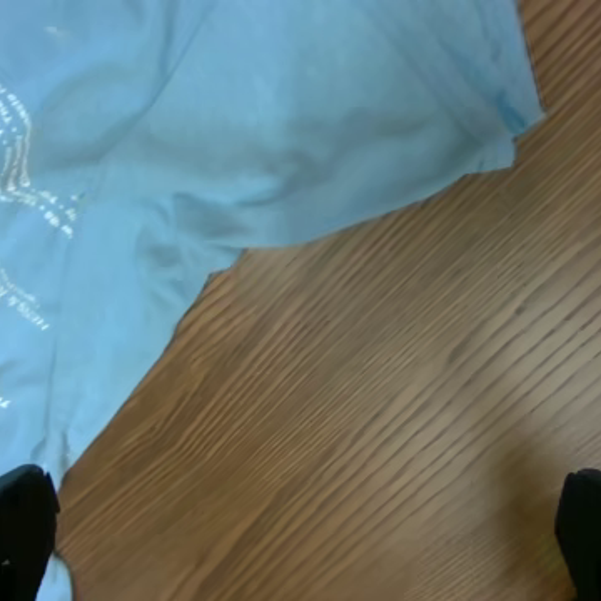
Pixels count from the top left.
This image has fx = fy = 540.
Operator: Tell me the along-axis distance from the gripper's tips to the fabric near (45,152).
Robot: 22.3 centimetres forward.
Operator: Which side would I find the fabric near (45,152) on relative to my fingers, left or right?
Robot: The fabric near (45,152)? left.
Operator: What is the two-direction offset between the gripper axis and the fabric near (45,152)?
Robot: Go 14.1 centimetres left and 2.2 centimetres up.
